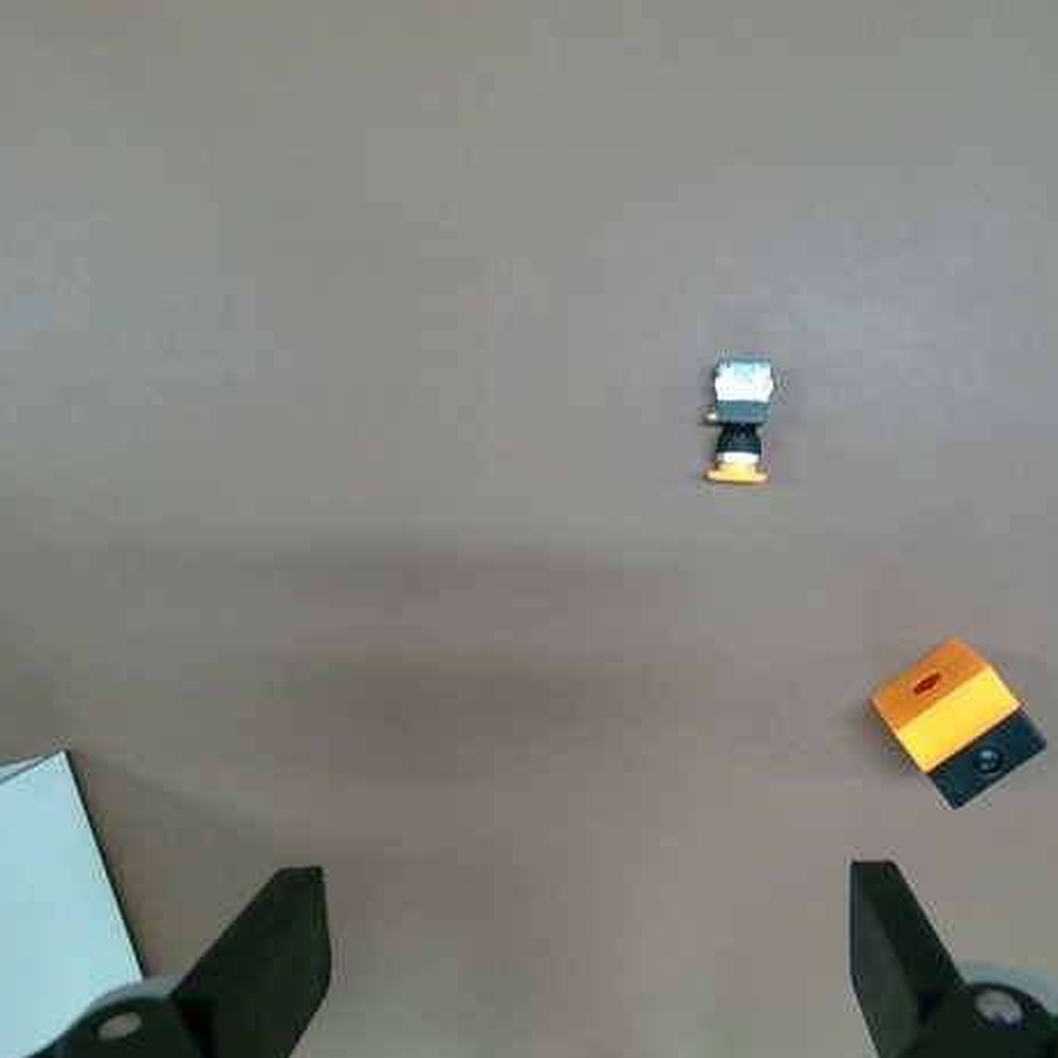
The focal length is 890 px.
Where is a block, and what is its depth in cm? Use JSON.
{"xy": [951, 711], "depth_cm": 54.4}
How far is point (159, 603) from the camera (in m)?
0.635
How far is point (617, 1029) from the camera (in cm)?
67.0
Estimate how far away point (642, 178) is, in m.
0.577
